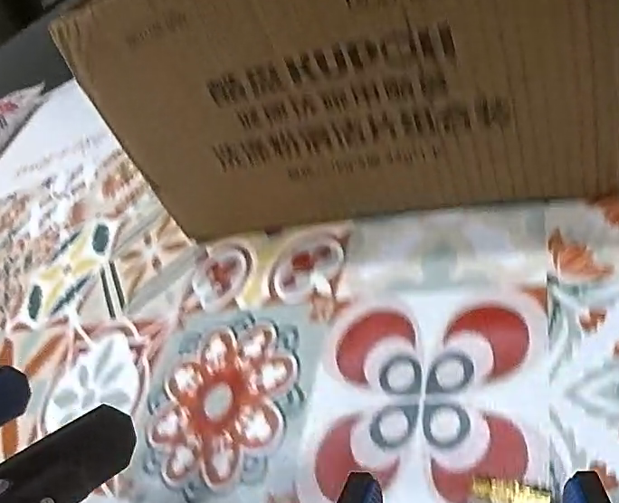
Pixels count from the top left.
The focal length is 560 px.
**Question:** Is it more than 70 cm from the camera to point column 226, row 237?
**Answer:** nope

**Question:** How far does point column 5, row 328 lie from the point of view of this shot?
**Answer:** 36.9 cm

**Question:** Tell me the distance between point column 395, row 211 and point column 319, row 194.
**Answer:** 3.6 cm

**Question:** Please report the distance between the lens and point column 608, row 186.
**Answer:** 21.2 cm

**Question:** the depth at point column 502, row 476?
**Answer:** 15.9 cm

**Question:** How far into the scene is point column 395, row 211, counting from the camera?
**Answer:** 25.9 cm

